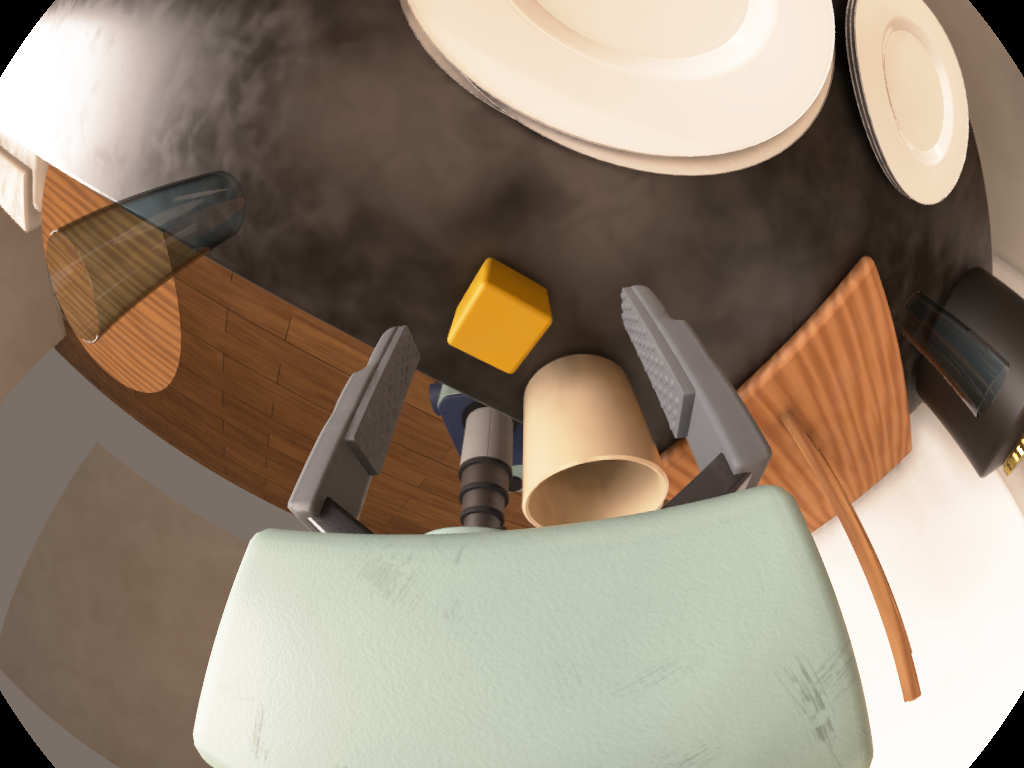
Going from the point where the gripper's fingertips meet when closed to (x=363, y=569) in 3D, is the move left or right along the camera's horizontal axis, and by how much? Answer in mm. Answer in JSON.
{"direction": "left", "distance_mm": 21}

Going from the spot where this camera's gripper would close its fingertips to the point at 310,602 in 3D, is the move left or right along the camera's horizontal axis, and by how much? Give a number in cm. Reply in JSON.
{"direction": "left", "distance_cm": 2.8}

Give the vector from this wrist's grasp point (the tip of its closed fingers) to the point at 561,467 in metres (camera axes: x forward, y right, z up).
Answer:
(0.069, 0.027, -0.071)

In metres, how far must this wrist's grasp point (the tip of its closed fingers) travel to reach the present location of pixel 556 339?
0.15

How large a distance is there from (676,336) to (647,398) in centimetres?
23.8

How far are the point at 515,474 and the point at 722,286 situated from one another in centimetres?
128.1

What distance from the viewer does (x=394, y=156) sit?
19.1 cm

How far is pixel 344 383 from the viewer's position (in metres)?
1.45

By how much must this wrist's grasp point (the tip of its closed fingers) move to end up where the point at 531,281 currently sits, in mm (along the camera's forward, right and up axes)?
(109, 12, 48)

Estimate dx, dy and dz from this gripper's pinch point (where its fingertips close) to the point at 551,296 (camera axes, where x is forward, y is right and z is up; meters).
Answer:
(0.122, 0.027, 0.040)

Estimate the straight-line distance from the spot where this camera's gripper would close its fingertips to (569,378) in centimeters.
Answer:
13.4

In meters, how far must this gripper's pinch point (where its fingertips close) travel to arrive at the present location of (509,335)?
0.09

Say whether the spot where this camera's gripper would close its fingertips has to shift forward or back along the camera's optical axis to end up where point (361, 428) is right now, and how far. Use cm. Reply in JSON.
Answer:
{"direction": "back", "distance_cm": 4.2}

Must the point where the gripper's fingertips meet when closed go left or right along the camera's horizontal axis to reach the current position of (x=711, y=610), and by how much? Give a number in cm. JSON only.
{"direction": "right", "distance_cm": 2.0}

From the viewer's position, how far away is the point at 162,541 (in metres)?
2.11

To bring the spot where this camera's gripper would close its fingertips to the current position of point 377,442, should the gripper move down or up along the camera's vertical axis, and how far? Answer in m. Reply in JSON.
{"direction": "down", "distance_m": 0.040}

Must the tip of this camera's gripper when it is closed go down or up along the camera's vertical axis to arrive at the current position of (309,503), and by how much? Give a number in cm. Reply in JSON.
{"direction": "down", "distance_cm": 5.0}

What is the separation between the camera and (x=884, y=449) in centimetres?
35.9

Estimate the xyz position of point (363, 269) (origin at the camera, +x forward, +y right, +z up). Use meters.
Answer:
(0.241, -0.109, 0.084)

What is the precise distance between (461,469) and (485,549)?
1.02 metres
